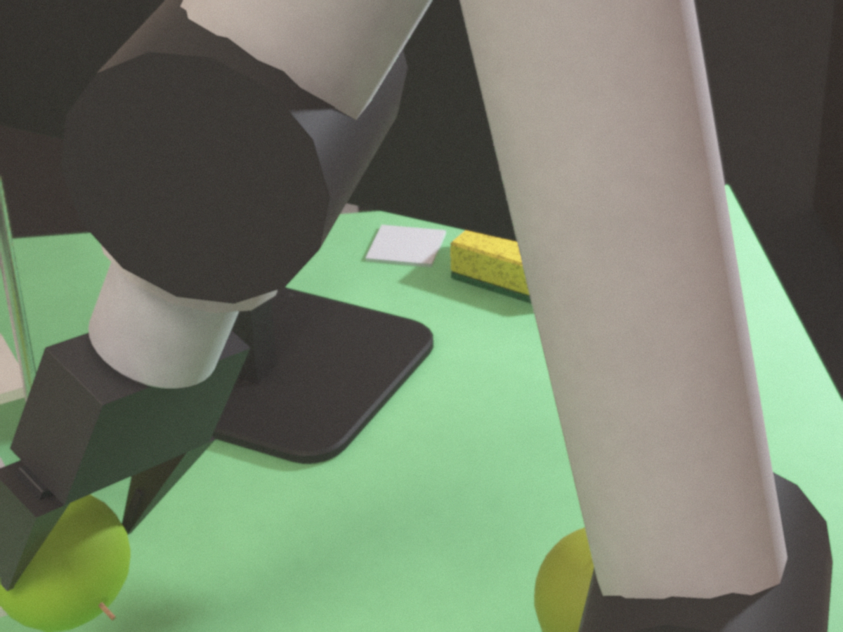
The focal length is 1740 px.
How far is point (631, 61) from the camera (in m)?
0.600
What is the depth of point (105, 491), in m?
1.081
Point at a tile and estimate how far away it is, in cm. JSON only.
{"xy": [406, 246], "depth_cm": 131.6}
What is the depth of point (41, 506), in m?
0.766
